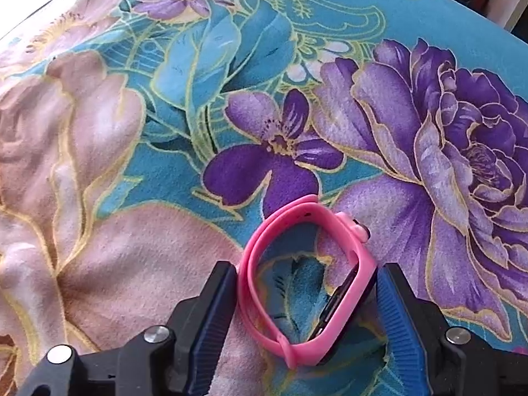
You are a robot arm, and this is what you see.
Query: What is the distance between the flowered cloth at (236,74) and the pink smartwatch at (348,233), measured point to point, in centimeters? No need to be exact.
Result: Just about 11 centimeters.
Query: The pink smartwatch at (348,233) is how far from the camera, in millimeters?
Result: The pink smartwatch at (348,233) sits about 138 millimeters away.
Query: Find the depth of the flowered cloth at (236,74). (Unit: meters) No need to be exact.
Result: The flowered cloth at (236,74) sits about 0.18 meters away.
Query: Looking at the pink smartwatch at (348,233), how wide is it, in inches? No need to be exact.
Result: About 2 inches.
